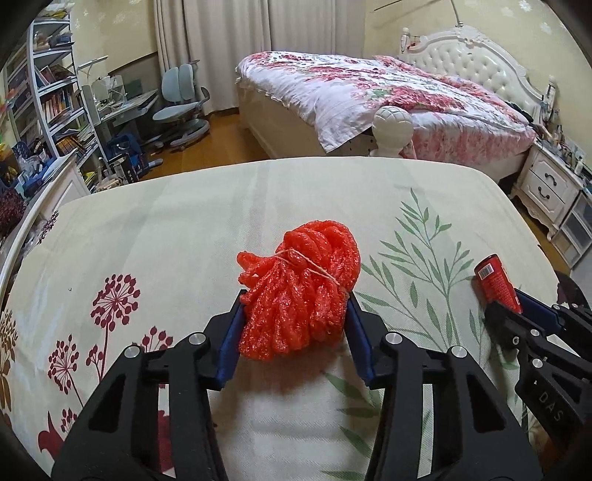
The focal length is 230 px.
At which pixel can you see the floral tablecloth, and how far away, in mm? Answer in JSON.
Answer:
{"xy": [184, 221], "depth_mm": 190}

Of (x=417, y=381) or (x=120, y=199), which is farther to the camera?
(x=120, y=199)

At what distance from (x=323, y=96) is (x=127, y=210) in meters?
0.535

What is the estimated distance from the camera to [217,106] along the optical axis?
7.286ft

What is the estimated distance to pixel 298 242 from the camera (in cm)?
10.3

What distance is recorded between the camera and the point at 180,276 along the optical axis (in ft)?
0.493

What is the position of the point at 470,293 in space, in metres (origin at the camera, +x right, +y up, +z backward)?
(0.127, -0.040, -0.128)

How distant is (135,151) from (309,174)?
5.869ft

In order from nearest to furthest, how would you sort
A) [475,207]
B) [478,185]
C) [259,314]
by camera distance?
[259,314] < [475,207] < [478,185]

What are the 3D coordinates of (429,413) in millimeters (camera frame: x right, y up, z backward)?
(72, -95, -81)

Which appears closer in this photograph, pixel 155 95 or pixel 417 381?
pixel 417 381

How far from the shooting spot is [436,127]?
48.2cm

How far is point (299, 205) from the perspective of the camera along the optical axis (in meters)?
0.195

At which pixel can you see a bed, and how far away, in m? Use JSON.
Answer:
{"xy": [370, 92], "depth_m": 0.475}

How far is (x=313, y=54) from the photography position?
1.511 metres

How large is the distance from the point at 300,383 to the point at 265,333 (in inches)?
1.62

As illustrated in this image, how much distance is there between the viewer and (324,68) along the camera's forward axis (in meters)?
0.844

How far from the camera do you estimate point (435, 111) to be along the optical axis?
19.79 inches

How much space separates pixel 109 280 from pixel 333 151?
0.485 m
